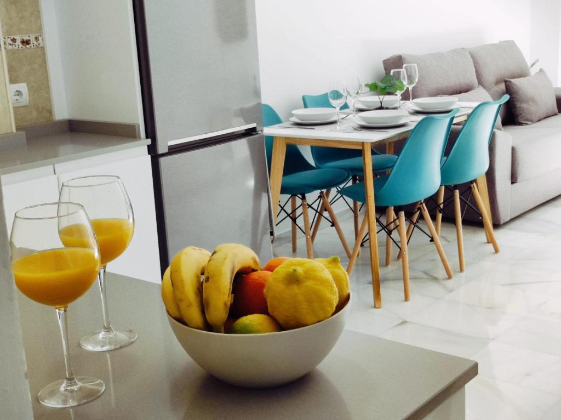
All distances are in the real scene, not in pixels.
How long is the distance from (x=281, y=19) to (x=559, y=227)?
2.12 m

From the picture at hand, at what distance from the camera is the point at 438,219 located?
12.6 ft

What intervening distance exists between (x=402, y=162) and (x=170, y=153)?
1038 mm

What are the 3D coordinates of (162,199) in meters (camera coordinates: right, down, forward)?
(-0.48, -0.04, 2.81)

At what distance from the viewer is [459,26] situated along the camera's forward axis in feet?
19.2

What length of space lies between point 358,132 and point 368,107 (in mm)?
714

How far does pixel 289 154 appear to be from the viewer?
3.96 meters

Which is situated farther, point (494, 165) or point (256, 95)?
point (494, 165)

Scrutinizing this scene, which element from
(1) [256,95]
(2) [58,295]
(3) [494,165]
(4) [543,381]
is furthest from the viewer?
(3) [494,165]

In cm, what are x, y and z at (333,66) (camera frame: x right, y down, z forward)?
(35, -95, 459)

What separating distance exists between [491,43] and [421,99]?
2.83 m

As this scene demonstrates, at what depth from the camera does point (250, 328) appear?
0.73 metres

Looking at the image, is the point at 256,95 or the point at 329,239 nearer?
the point at 256,95

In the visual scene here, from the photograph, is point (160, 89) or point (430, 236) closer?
point (160, 89)

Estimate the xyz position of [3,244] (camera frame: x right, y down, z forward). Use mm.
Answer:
(-212, 27, 531)

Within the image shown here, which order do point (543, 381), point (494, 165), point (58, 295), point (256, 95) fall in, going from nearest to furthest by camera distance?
point (58, 295) < point (543, 381) < point (256, 95) < point (494, 165)

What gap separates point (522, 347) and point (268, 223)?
50.8 inches

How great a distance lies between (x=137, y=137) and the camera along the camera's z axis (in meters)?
2.77

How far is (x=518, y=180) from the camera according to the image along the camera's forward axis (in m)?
4.33

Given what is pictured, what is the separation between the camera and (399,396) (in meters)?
0.75

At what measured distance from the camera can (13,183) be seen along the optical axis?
7.47ft

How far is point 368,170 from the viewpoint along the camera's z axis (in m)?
3.13

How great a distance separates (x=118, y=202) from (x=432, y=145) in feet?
8.17
